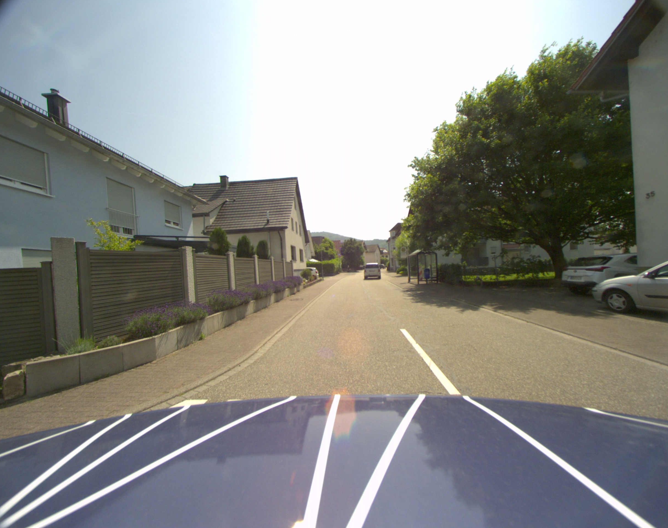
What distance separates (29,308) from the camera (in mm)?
3903

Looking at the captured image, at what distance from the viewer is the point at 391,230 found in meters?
50.4

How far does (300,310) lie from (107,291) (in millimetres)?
6028

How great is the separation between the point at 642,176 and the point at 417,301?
301 inches

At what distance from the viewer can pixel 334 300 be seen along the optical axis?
40.3 ft

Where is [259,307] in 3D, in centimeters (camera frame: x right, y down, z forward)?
(-272, 159, 922)

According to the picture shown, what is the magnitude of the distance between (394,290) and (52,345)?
1480 centimetres

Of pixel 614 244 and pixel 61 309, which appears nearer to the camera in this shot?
pixel 61 309

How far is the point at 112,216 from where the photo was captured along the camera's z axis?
9888 millimetres

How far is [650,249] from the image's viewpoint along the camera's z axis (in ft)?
22.5

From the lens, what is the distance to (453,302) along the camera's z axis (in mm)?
10231

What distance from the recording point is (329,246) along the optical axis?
5737 centimetres

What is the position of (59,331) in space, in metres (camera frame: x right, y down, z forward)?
(-4.36, 1.08, 4.02)

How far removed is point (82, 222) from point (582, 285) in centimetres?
1726

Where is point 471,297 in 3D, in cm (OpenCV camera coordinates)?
(611, 149, 1096)

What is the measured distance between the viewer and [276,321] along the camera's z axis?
796 centimetres

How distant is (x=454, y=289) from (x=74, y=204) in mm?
16739

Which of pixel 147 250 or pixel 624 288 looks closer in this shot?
pixel 624 288

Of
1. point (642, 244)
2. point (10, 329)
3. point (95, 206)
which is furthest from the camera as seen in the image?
point (95, 206)

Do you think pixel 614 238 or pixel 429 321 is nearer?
pixel 429 321

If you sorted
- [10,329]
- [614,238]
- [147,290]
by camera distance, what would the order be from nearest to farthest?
[10,329] < [147,290] < [614,238]

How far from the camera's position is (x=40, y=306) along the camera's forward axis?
3.93 meters

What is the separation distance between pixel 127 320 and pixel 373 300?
9165mm
